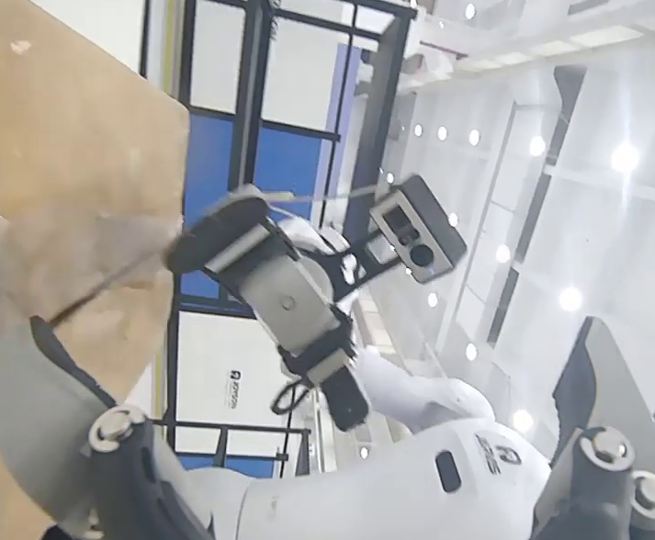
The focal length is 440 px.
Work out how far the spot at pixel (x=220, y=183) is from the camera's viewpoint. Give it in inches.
129.5 inches

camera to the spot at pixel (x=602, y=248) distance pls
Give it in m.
4.603 metres

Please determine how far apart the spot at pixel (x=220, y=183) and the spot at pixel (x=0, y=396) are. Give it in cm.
333.8 centimetres

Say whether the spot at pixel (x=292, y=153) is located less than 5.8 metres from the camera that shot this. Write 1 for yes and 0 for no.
1

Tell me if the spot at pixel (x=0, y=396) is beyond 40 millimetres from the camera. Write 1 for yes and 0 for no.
1

